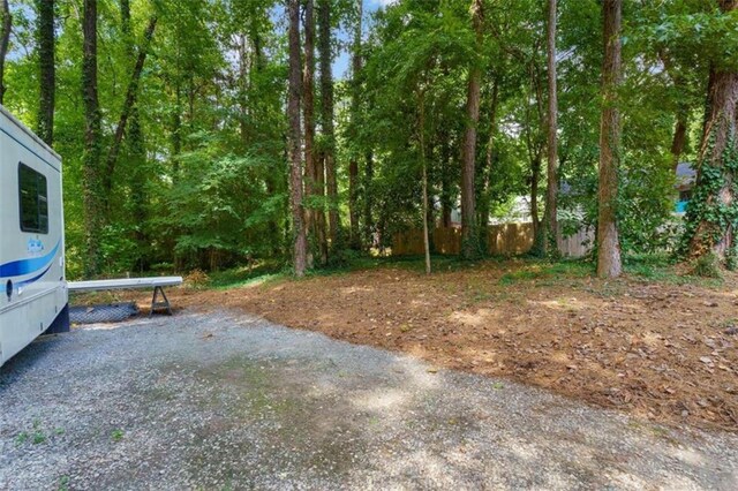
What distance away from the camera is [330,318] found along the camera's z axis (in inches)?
243

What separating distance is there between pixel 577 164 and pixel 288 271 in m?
9.65

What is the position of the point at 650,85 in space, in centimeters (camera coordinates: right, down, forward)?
(506, -287, 685)

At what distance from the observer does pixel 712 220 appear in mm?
7086

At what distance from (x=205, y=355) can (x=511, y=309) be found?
411 centimetres

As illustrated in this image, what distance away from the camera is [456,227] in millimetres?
17703

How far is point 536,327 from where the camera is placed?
469 cm

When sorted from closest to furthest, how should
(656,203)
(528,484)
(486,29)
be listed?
1. (528,484)
2. (656,203)
3. (486,29)

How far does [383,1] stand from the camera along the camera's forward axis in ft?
48.2

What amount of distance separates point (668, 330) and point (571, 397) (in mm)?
1896

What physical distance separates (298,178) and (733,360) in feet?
30.8

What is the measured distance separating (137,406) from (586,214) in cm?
987

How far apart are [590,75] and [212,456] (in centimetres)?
1492

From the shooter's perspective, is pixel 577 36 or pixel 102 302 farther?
pixel 577 36

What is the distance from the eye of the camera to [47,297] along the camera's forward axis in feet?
15.1

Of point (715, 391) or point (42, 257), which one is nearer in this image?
point (715, 391)

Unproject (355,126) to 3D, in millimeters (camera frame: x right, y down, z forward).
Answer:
(-388, -3492, 11156)

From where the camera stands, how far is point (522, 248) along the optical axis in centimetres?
1686

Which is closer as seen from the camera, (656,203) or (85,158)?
(656,203)

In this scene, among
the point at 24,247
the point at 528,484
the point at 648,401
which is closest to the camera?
the point at 528,484

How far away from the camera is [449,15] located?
7727 mm

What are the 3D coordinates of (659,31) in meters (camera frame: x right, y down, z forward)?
(4.08, -3.01, 5.37)

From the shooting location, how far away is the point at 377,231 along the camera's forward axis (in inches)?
665
